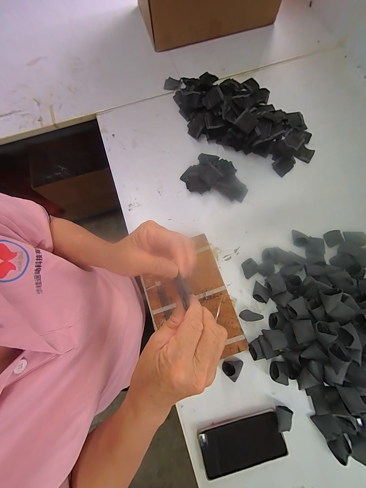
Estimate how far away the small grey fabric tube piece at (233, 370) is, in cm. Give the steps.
Edge pixels: (233, 360), (233, 382)
Physical size parallel to the image plane ~ 4.6 cm
Size in the image = 382 - 360 = 22 px
Focal length ~ 170 px
Depth = focal length * physical size / size in the image = 170 * 4.6 / 22 = 35.5 cm
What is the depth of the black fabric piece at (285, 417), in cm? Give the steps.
Edge pixels: (283, 405), (287, 431)
Physical size parallel to the image plane ~ 5.2 cm
Size in the image = sqrt((287 - 283)**2 + (431 - 405)**2) = 26 px
Depth = focal length * physical size / size in the image = 170 * 5.2 / 26 = 34.0 cm
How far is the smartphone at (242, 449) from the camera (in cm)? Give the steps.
Edge pixels: (202, 457), (281, 433)
Physical size parallel to the image plane ~ 16.2 cm
Size in the image = sqrt((281 - 202)**2 + (457 - 433)**2) = 83 px
Depth = focal length * physical size / size in the image = 170 * 16.2 / 83 = 33.2 cm
